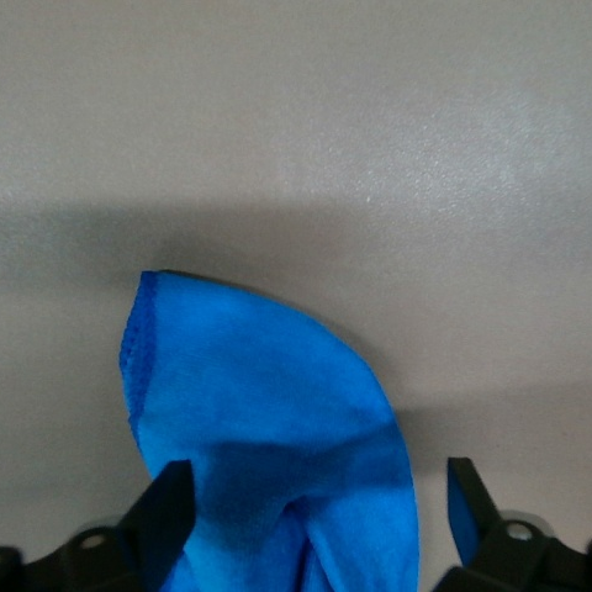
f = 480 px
> What's the range from the camera to the cloth at column 241, row 387?
0.157m
> Q: lateral offset of the cloth at column 241, row 387 from the end effector's fingertips.
left by 0.026m
